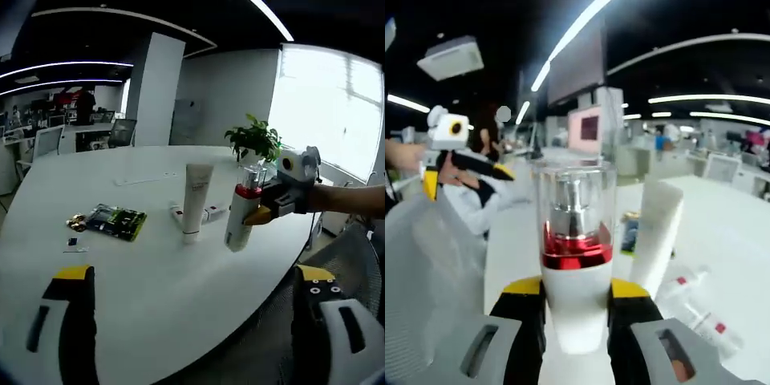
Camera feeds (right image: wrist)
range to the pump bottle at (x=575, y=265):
7 cm
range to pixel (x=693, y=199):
57 cm
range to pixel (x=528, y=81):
337 cm
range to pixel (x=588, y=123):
76 cm
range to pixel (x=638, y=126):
461 cm
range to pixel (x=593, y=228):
7 cm
